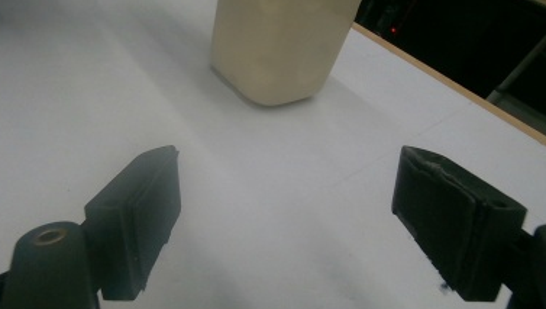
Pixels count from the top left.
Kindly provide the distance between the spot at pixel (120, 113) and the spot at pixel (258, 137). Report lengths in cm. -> about 9.0 cm
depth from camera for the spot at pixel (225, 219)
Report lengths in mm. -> about 160 mm
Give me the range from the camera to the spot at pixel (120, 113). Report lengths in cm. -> about 19.5 cm
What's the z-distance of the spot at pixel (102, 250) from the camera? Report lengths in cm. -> about 6.4 cm
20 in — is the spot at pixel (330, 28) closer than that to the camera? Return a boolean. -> true
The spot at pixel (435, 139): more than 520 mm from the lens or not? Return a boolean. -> false
